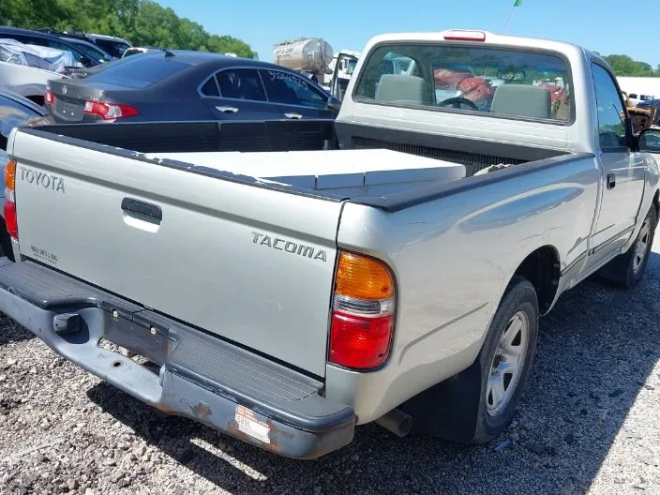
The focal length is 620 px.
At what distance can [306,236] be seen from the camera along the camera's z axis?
1.99 metres

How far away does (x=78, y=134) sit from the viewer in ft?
10.4

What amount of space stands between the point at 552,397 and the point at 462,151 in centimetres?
167

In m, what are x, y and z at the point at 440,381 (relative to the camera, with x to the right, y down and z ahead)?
(0.44, 0.53, 2.44)

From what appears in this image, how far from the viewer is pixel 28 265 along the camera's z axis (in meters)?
2.96

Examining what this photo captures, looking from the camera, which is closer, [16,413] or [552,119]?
[16,413]

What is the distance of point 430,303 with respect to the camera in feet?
7.13

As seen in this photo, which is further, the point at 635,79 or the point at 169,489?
the point at 635,79

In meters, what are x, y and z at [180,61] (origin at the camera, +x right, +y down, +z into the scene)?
(-1.65, -2.06, 6.85)

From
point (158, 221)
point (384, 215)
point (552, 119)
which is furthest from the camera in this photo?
point (552, 119)

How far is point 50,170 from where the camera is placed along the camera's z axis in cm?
277

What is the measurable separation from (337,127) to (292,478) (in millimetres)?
2771

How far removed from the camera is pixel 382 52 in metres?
4.80

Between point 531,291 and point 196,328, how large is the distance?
161 centimetres

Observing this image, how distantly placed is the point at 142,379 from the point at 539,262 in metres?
2.15

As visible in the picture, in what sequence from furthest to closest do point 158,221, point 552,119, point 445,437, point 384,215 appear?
point 552,119 > point 445,437 > point 158,221 > point 384,215

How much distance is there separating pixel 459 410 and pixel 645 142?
2998 millimetres

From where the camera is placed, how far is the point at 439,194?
2195mm

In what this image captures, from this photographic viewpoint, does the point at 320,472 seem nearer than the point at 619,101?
Yes

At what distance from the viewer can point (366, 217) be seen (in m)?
1.89

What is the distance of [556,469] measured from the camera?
2.98 m

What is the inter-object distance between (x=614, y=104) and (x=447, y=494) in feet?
10.4

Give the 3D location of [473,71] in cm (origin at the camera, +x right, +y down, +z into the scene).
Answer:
(102, -124, 433)
